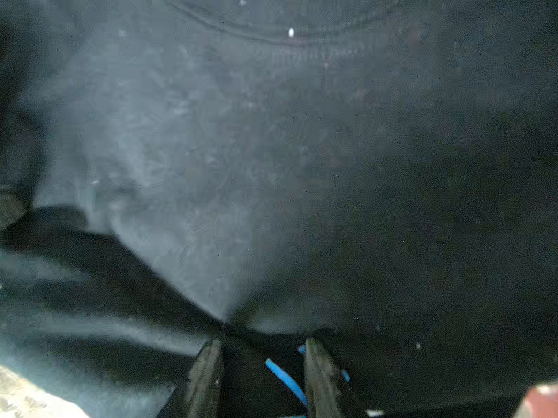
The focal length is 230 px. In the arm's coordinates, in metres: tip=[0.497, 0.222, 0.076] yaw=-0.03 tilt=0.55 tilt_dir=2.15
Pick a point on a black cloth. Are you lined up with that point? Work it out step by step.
Black cloth: at (255, 144)
Where the gripper would land: (261, 347)
Gap right in the image ≈ -0.006 m
Gap up in the image ≈ 0.079 m
Image right, in the arm's axes = (cos(yaw), sin(yaw)) = (cos(-0.03), sin(-0.03)) = (1.000, -0.030)
Image up, in the arm's axes = (-sin(yaw), cos(yaw)) = (0.030, 1.000)
Move = gap right * image right + gap up * image up = -0.006 * (1.000, -0.030) + 0.079 * (0.030, 1.000) = (-0.004, 0.079) m
Target = tip + move = (0.497, 0.222) + (-0.004, 0.079) = (0.493, 0.301) m
Length of the move = sqrt((-0.004)^2 + 0.079^2) = 0.079 m
Lined up (within 0.02 m)? 0.079 >= 0.02, so no
